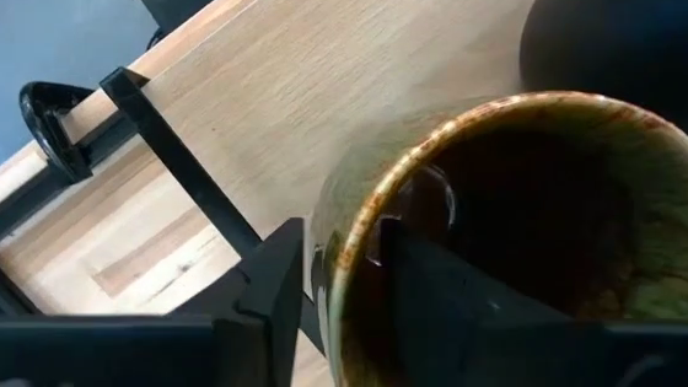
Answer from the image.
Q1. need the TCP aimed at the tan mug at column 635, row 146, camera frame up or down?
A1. up

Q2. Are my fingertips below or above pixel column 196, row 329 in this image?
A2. above

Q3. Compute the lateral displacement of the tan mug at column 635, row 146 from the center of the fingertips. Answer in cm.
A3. right 7.7

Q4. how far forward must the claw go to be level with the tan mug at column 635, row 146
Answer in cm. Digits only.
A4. 0.5

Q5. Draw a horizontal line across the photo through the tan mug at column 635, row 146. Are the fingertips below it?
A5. yes

